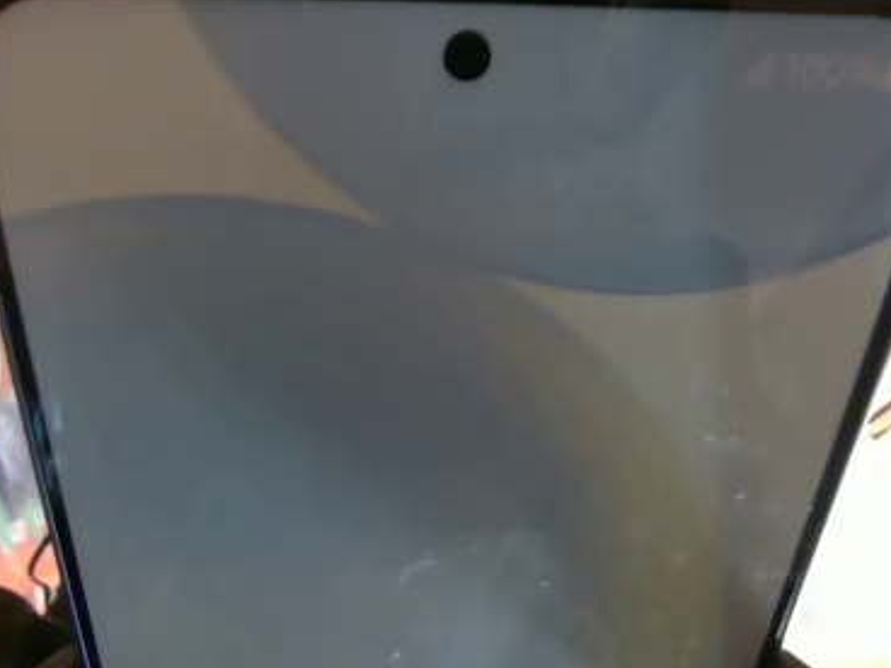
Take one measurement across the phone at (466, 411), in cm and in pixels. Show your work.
True size ≈ 7.6 cm
Edges: (25, 411), (865, 411)
Apparent size = 865 − 25 = 840 px
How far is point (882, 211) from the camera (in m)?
0.063
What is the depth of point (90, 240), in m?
0.064
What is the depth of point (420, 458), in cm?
7.3
